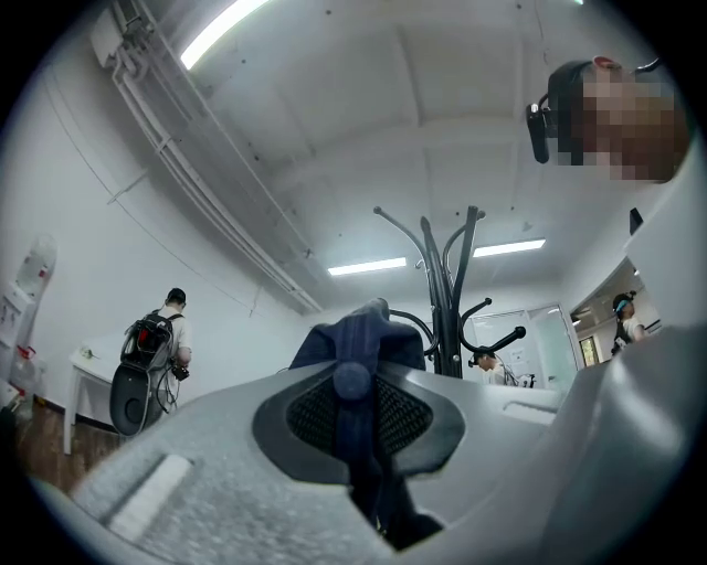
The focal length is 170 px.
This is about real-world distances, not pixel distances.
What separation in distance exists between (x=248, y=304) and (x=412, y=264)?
133.43 inches

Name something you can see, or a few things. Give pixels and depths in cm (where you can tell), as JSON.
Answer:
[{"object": "rack", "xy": [447, 301], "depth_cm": 29.7}, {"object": "cap", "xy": [359, 345]}]

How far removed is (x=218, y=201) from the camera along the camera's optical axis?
1584 millimetres

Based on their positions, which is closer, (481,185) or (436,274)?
(436,274)

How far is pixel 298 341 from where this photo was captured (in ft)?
11.756

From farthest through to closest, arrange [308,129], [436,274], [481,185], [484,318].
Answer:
1. [484,318]
2. [481,185]
3. [308,129]
4. [436,274]

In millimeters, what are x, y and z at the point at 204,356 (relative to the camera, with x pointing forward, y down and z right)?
(1677, 1041, -1981)

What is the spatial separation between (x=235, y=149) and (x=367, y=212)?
2.146m

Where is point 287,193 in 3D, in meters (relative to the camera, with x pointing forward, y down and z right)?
(2.589, -1.484, -1.125)

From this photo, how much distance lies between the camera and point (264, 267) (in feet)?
8.168

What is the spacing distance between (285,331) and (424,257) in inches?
137.42

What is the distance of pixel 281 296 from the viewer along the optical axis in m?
3.317

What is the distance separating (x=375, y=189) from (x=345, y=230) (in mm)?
1000

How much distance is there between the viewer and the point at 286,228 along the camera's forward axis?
2.801 m

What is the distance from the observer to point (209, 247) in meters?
1.959

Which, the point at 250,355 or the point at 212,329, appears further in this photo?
the point at 250,355

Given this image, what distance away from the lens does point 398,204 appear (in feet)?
8.557

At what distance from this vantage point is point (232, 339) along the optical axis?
2145 mm
